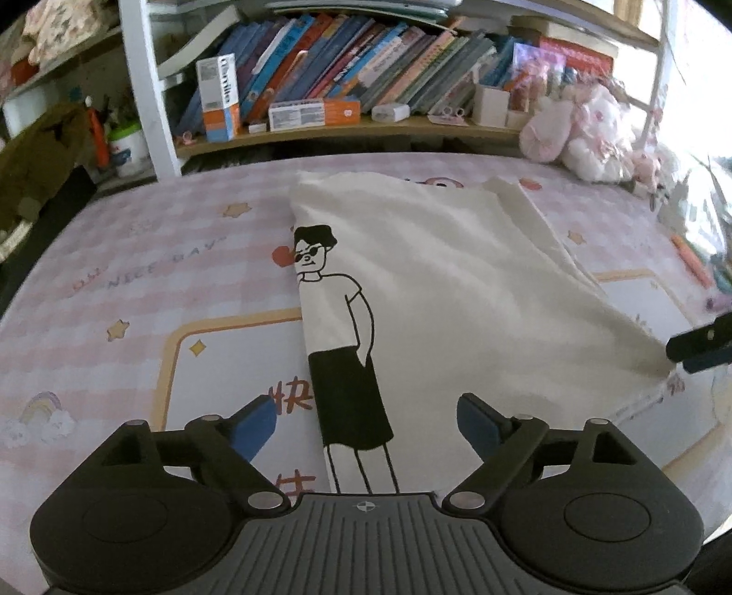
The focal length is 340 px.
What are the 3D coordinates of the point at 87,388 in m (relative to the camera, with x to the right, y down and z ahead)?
(-0.222, 0.069, 0.200)

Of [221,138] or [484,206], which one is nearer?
[484,206]

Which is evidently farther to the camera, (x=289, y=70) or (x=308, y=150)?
(x=308, y=150)

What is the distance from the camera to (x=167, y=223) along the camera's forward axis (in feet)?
1.220

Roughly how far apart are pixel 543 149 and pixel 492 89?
0.433 feet

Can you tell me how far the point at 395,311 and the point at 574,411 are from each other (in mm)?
146

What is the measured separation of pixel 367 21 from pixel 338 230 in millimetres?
404

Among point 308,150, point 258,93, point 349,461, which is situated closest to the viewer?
point 349,461

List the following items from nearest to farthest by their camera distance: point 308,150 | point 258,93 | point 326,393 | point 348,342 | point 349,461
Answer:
point 349,461 → point 326,393 → point 348,342 → point 258,93 → point 308,150

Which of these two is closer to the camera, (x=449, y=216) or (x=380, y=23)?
(x=449, y=216)

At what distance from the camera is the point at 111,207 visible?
431mm

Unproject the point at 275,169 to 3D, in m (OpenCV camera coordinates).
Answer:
(-0.131, -0.187, 0.467)

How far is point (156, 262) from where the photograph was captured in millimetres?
314

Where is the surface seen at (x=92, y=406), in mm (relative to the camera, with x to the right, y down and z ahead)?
(-208, 79, 190)

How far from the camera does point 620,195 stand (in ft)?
1.481

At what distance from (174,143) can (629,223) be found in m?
0.732

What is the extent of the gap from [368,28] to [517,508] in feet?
2.002

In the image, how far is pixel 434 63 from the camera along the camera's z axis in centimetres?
48.5

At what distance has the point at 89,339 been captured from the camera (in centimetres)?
23.7

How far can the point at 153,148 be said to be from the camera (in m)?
0.440

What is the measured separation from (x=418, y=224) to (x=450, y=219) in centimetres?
3.3

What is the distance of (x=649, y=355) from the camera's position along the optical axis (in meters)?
0.196

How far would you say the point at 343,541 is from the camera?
0.045 meters
